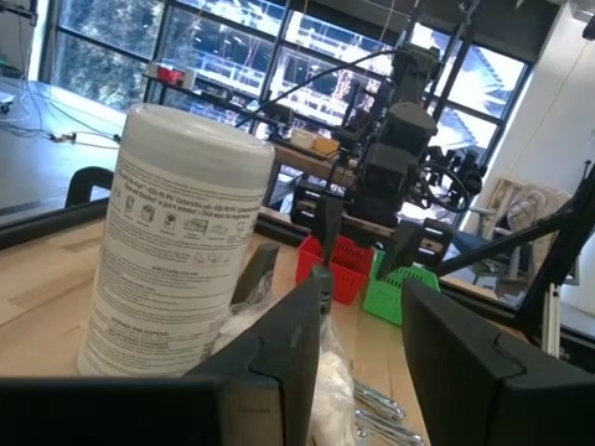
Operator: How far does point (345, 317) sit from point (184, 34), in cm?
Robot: 469.9
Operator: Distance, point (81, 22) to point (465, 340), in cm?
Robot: 576.0
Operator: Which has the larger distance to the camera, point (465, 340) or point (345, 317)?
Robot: point (345, 317)
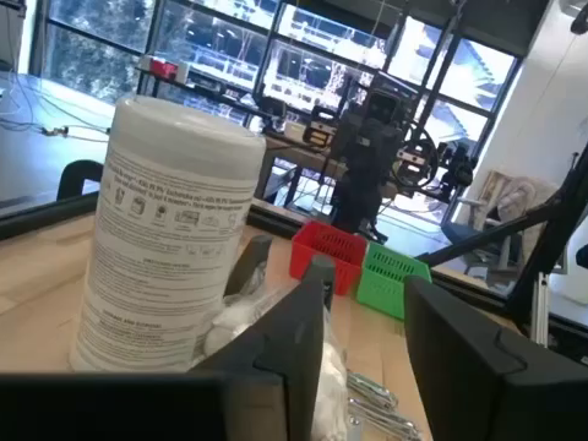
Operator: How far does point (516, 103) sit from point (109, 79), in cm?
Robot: 449.9
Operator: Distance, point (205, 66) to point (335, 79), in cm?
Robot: 144.7
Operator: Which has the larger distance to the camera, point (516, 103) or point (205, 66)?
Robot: point (205, 66)
